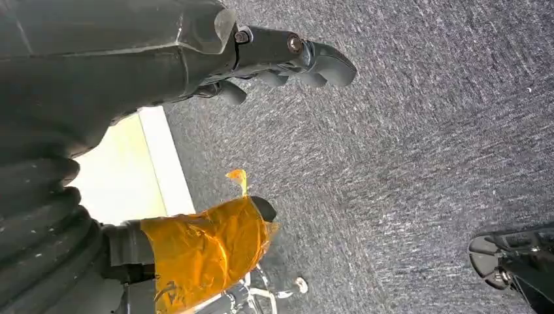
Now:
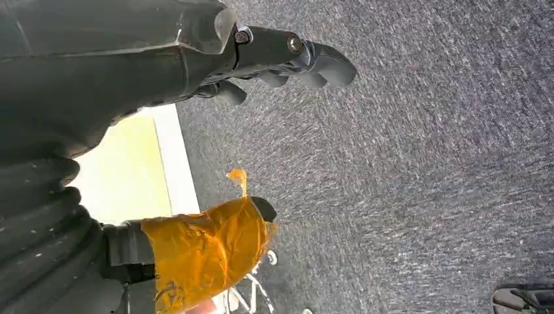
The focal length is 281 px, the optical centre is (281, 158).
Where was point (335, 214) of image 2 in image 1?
[321, 184]
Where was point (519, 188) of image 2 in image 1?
[491, 141]
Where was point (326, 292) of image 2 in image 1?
[316, 260]
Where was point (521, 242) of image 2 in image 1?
[494, 192]
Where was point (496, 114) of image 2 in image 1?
[469, 72]
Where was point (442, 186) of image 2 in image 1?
[421, 147]
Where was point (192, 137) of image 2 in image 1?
[177, 120]
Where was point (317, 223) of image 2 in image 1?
[304, 194]
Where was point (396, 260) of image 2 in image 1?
[381, 222]
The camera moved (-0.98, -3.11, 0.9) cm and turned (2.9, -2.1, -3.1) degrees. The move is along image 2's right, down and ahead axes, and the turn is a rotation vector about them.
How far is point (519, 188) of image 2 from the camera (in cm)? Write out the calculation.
In image 1: (491, 141)
Lens distortion: small
Without the rotation = (491, 141) rotated by (-2.9, 2.1, 3.1) degrees = (508, 167)
Shift in y = 167 - 188 = -21 px
Pixels from centre = 167 - 158 = 9 px
Depth = (focal length * move down - pixels from centre * move ahead) / shift = (281 * (-3.11) - 9 * 0.9) / (-21) = (-873.91 - 8.1) / (-21) = -882.01 / (-21) = 42.0 cm
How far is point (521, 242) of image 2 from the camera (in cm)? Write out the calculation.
In image 1: (494, 192)
Lens distortion: small
Without the rotation = (494, 192) rotated by (-2.9, 2.1, 3.1) degrees = (510, 220)
Shift in y = 220 - 242 = -22 px
Pixels from centre = 220 - 158 = 62 px
Depth = (focal length * move down - pixels from centre * move ahead) / shift = (281 * (-3.11) - 62 * 0.9) / (-22) = (-873.91 - 55.8) / (-22) = -929.71 / (-22) = 42.3 cm
